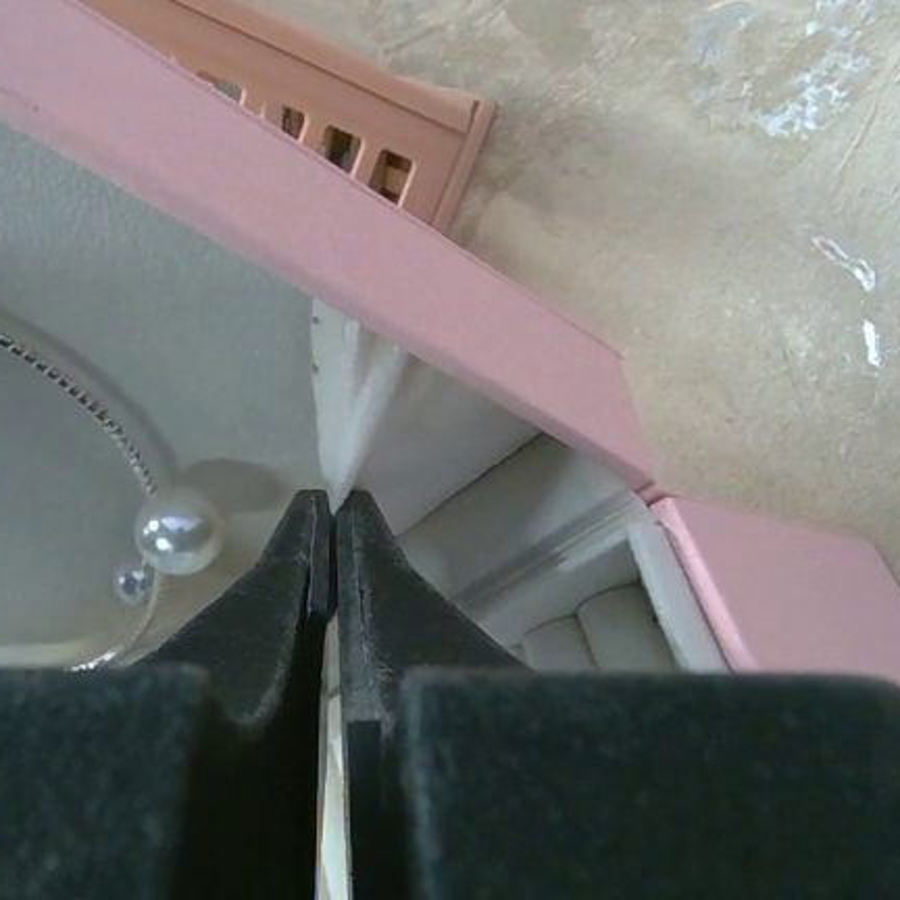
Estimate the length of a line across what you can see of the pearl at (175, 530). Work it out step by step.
Physical span ~ 1.6 cm
Opposite edges: (136, 530), (223, 530)
Span in the image = 223 - 136 = 87 px
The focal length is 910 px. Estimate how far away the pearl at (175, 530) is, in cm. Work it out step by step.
Distance from the camera = focal length * physical span / span in the image = 910 * 1.6 / 87 = 16.7 cm
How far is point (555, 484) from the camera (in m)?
0.150
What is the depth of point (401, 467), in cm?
15.9
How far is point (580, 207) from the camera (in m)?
0.247
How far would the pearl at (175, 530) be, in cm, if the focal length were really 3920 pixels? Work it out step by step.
Distance from the camera = focal length * physical span / span in the image = 3920 * 1.6 / 87 = 72.1 cm
